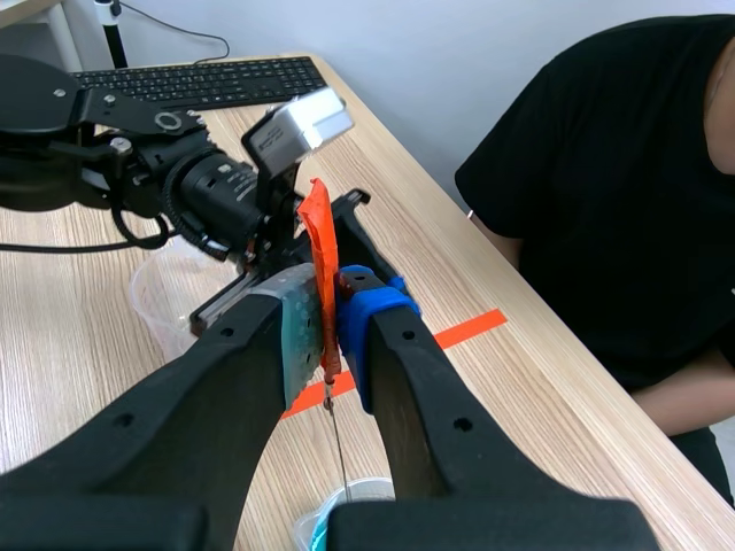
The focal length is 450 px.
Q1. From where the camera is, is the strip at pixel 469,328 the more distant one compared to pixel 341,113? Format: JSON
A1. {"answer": true}

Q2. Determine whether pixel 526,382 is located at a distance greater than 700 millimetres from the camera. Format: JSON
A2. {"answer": false}

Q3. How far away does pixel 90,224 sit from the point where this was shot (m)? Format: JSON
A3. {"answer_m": 0.524}

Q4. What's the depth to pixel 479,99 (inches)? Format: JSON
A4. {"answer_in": 34.3}

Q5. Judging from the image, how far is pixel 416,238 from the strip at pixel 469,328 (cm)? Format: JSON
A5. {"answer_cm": 14.6}

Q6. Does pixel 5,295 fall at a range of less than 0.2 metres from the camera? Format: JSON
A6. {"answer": false}

